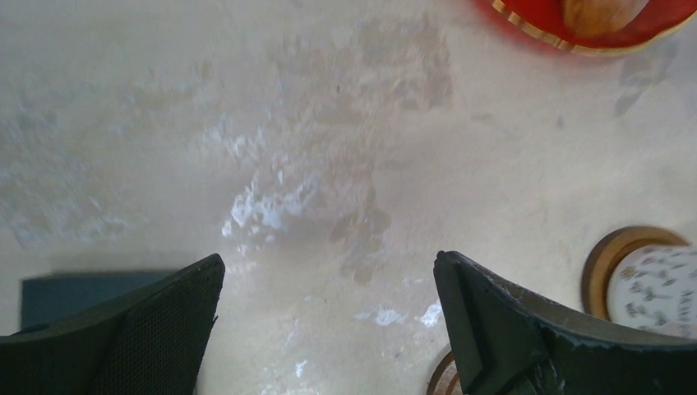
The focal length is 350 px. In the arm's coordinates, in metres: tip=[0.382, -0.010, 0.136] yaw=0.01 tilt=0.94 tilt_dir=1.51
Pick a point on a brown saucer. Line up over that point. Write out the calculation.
Brown saucer: pixel (632, 238)
Where the gripper would land: (327, 251)
Error right in the picture ≈ 0.248 m
Error up in the picture ≈ 0.011 m
Picture right, in the arm's axes = (cos(yaw), sin(yaw)) = (cos(0.01), sin(0.01)) = (1.000, 0.010)
Picture up, in the arm's axes = (-sin(yaw), cos(yaw)) = (-0.010, 1.000)
Move = error right × picture right + error up × picture up = 0.248 × (1.000, 0.010) + 0.011 × (-0.010, 1.000) = (0.248, 0.013) m
Goal = tip + move = (0.382, -0.010) + (0.248, 0.013) = (0.630, 0.003) m
Length of the move = √(0.248² + 0.013²) = 0.248 m
Already lined up (within 0.02 m)? 0.248 ≥ 0.02, so no
